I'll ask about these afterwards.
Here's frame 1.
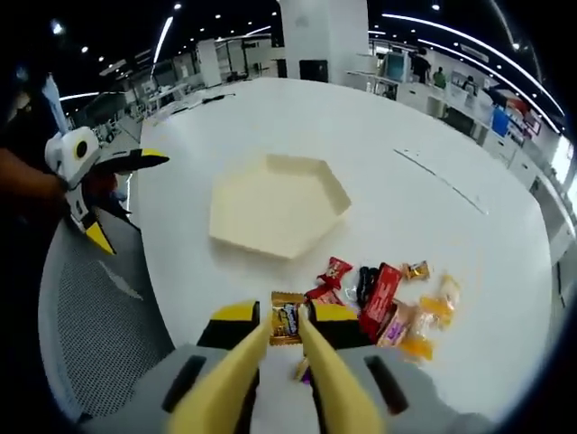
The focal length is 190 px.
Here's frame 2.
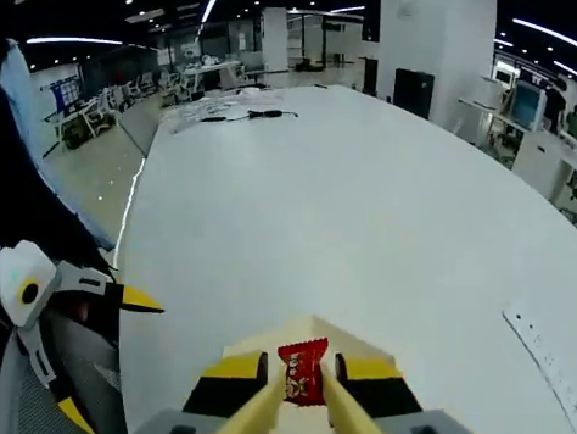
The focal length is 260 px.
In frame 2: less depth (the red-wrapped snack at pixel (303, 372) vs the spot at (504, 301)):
red-wrapped snack at pixel (303, 372)
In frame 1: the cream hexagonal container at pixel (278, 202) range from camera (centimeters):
30.2
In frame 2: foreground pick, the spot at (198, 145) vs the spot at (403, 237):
spot at (403, 237)
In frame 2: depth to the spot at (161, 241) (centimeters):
45.7
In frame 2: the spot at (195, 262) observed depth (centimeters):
41.4
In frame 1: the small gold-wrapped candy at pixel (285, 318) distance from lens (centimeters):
11.4
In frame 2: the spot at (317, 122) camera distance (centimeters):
93.2
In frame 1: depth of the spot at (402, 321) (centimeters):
15.5
